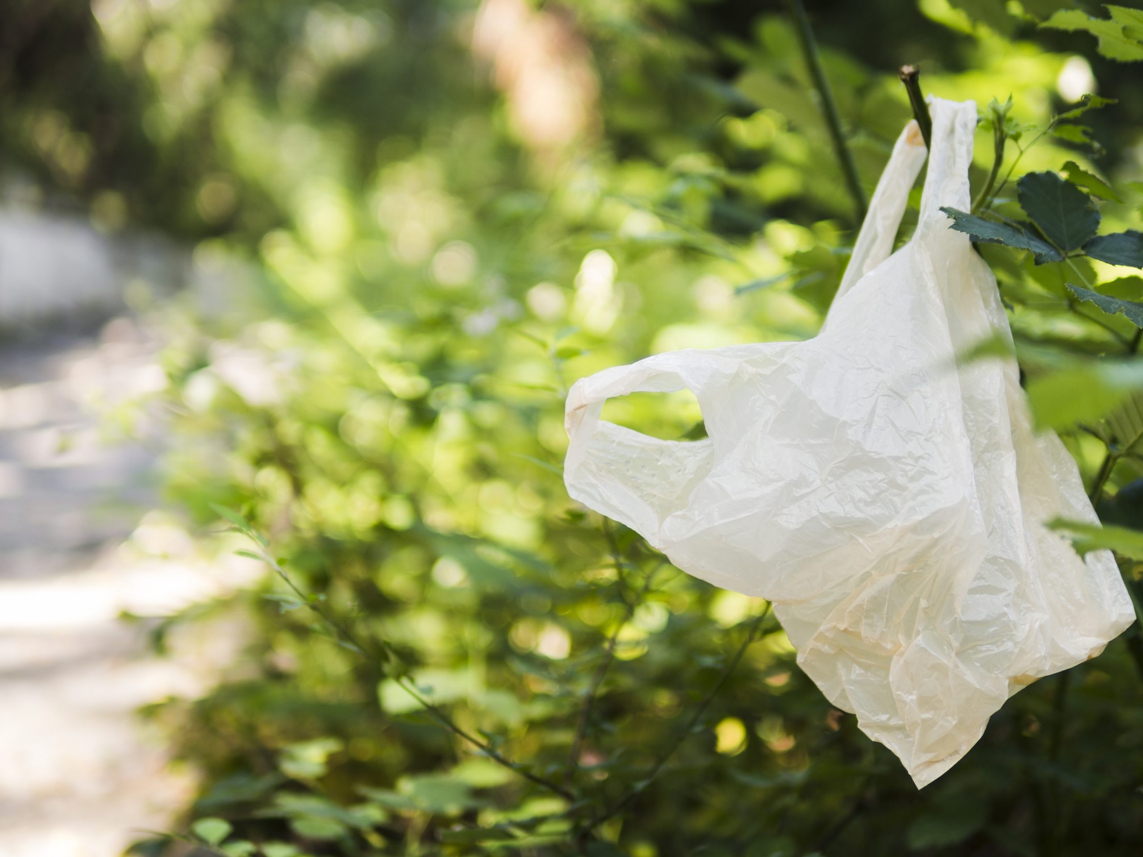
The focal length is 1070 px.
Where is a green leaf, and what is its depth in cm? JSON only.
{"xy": [1003, 235], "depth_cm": 56.7}
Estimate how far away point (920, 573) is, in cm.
57.3
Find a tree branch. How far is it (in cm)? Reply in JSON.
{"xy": [917, 102], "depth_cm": 64.3}
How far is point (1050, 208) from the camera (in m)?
0.600
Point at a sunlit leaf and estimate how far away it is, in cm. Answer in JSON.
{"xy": [1057, 209], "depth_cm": 59.9}
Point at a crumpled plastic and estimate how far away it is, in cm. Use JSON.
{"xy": [873, 481], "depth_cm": 57.3}
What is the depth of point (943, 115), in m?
0.641
